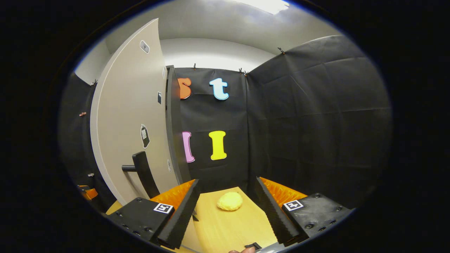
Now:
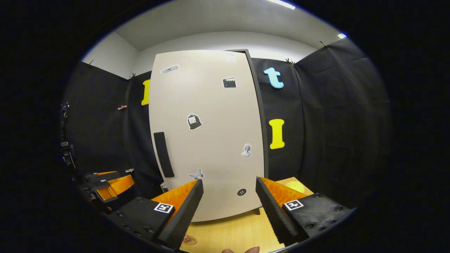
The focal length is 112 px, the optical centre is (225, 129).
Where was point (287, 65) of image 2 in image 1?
[239, 75]
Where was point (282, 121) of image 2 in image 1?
[223, 133]
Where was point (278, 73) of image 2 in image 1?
[225, 84]
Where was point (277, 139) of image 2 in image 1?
[218, 150]
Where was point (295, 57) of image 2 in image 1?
[250, 66]
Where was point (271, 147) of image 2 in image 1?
[212, 158]
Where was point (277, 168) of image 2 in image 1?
[218, 179]
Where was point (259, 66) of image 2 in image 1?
[207, 77]
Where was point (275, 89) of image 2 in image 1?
[219, 100]
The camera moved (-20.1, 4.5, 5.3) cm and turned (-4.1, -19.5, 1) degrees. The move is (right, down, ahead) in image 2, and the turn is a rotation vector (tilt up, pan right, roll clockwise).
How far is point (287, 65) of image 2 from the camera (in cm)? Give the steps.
Same point in image 1: (239, 75)
Lens distortion: too large to triangulate
Depth by eye ≈ 94.8 cm
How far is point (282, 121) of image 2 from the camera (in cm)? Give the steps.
Same point in image 1: (223, 133)
Lens distortion: too large to triangulate
Depth by eye ≈ 97.7 cm
